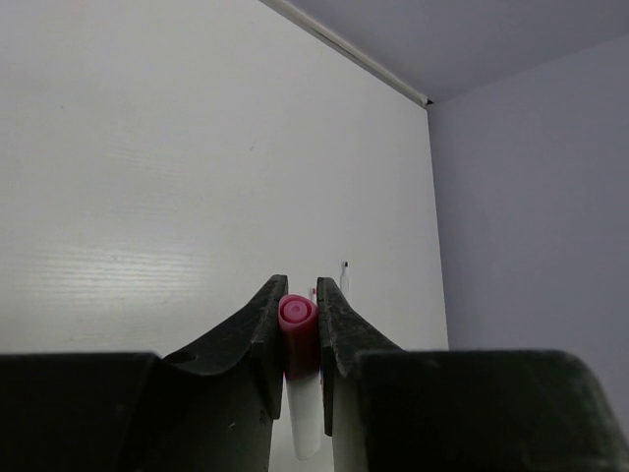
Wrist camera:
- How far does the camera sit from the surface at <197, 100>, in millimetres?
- Approx. 381 millimetres.
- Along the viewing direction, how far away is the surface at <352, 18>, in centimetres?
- Approx. 55.8 centimetres.
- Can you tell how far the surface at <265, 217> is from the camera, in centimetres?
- Approx. 42.9 centimetres.
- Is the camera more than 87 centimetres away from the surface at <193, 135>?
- No.
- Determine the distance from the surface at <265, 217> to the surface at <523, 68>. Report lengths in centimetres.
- Approx. 59.0 centimetres.
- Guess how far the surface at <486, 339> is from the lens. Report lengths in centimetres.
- Approx. 72.4 centimetres.
